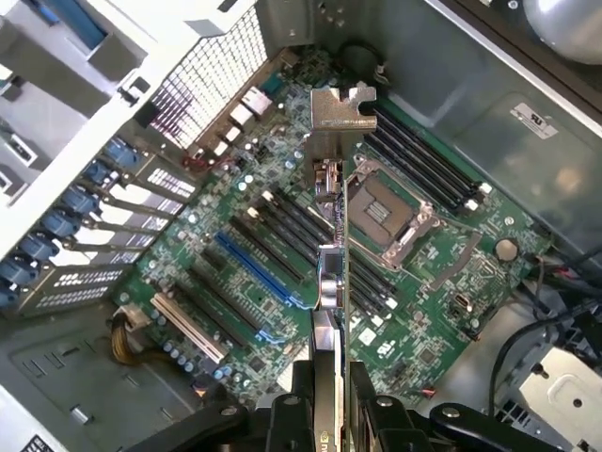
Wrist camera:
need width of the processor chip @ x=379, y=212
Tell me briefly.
Just about 5.7 cm.
